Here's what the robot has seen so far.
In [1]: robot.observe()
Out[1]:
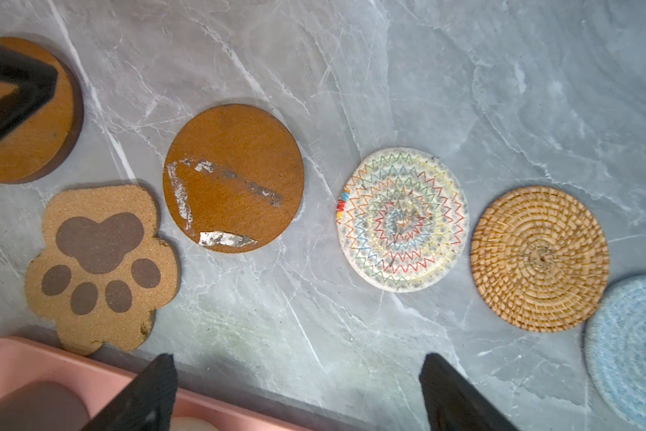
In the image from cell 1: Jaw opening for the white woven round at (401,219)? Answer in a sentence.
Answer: In reality, the white woven round at (401,219) is 103 mm wide.
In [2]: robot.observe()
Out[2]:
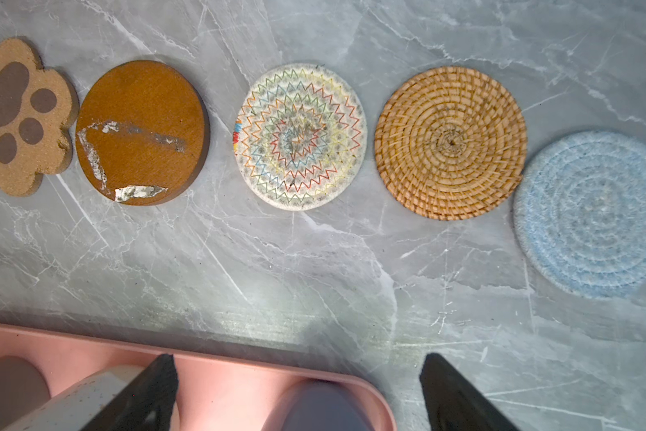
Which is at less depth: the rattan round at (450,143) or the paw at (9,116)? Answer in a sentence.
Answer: The nearer to the camera, of the rattan round at (450,143) and the paw at (9,116), is the rattan round.
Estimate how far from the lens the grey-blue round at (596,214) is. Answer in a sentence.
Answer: The camera is separated from the grey-blue round at (596,214) by 190 mm.
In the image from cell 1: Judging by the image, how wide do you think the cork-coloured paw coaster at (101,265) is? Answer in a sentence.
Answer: The cork-coloured paw coaster at (101,265) measures 119 mm across.
